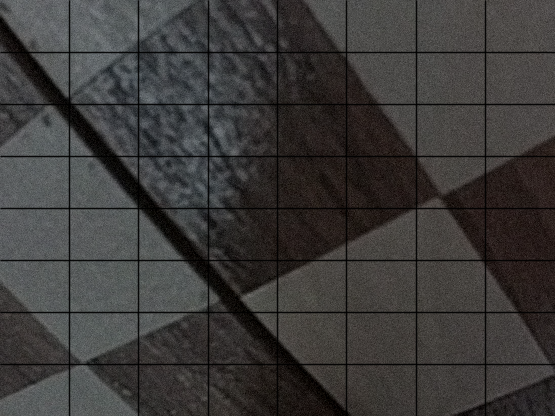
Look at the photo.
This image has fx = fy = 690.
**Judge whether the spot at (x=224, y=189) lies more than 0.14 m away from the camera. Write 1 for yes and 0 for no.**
0

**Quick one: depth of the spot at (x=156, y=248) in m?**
About 0.081 m

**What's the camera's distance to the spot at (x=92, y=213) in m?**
About 0.080 m

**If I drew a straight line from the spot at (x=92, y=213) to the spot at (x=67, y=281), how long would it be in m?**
About 0.013 m

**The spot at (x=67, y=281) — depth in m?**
About 0.088 m

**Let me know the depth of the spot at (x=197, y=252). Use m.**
About 0.080 m

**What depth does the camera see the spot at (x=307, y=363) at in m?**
About 0.087 m

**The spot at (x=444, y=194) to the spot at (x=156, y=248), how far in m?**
About 0.034 m

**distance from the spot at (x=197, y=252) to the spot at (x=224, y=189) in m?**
About 0.010 m

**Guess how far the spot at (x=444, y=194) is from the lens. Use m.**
About 0.070 m

